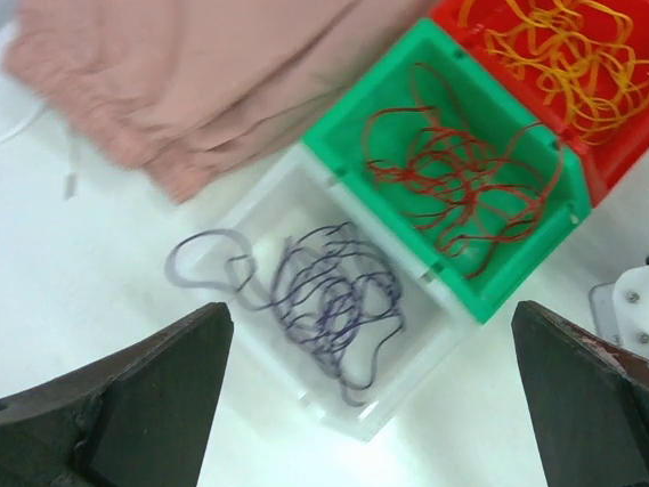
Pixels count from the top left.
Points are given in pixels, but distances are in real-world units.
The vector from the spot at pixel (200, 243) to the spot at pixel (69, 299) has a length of sixteen centimetres.
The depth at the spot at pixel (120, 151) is thirty-eight centimetres.
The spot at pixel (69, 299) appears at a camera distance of forty-two centimetres.
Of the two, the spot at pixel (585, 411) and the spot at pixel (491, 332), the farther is the spot at pixel (491, 332).
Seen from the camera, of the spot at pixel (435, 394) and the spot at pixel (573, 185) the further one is the spot at pixel (435, 394).
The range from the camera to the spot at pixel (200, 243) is thirty-three centimetres.
